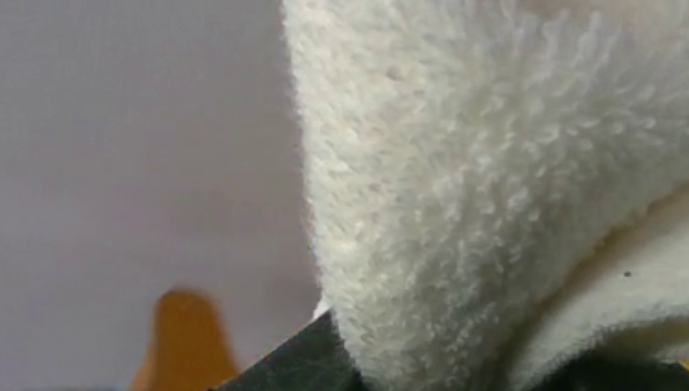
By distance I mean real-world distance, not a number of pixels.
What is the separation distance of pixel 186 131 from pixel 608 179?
390 millimetres

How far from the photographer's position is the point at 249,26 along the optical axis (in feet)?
1.201

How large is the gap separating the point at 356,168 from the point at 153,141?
1.280ft

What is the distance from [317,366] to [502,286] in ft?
0.081

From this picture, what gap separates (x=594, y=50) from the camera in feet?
0.213

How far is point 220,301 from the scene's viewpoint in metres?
0.623

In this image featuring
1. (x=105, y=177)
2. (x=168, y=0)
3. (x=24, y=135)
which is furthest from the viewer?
(x=105, y=177)

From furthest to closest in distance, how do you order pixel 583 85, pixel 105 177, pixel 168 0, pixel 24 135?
pixel 105 177 → pixel 24 135 → pixel 168 0 → pixel 583 85

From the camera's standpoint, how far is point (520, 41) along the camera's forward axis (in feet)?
0.213

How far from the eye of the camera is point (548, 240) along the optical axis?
0.237 feet

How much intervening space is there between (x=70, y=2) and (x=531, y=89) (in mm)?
323

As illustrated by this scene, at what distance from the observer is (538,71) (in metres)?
0.065

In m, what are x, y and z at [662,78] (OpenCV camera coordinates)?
(0.027, -0.010, 0.065)

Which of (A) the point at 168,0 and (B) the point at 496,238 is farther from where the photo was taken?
(A) the point at 168,0

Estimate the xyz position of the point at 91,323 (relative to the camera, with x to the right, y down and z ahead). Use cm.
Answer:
(-19.3, 10.0, 68.9)

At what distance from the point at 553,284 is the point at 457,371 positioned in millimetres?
13

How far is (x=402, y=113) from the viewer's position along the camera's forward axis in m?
0.070

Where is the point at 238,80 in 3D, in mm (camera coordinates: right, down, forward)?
(-49, -56, 402)

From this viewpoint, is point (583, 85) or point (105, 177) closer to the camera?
point (583, 85)

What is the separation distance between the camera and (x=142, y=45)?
0.378 metres

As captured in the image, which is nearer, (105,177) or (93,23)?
(93,23)

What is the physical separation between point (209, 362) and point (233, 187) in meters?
0.112

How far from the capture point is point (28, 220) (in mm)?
532
